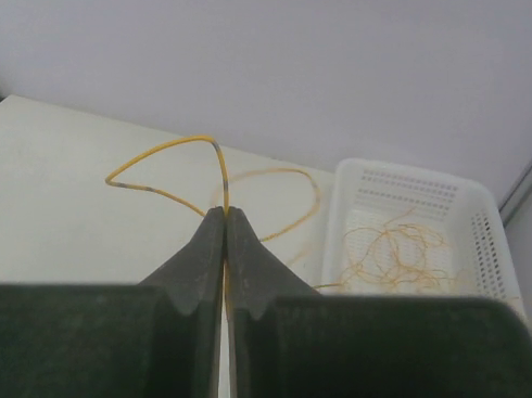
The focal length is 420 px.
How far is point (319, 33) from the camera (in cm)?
70.6
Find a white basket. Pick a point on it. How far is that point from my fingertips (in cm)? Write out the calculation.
Where the fingertips would meet: pixel (224, 220), depth ≈ 14.9 cm
White basket: pixel (380, 196), depth ≈ 79.0 cm
Ahead = object depth - fingertip depth = 79.0 - 14.9 = 64.1 cm
Right of the fingertips ≈ 28.6 cm
Down from the fingertips ≈ 3.2 cm
Total distance = √(ahead² + right² + down²) = √(64.1² + 28.6² + 3.2²) = 70.3 cm
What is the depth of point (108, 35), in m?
0.86
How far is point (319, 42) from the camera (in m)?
0.72
